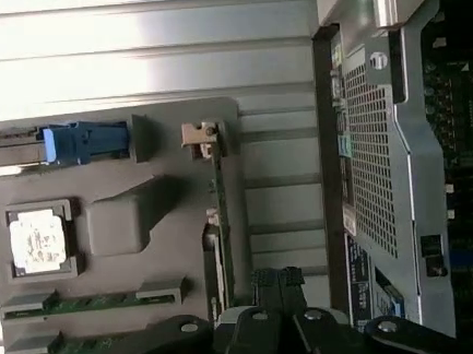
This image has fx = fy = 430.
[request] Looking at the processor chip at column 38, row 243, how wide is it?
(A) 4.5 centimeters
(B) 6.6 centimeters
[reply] (A)
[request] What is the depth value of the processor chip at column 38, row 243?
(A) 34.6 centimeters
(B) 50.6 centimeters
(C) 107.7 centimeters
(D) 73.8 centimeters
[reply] (A)
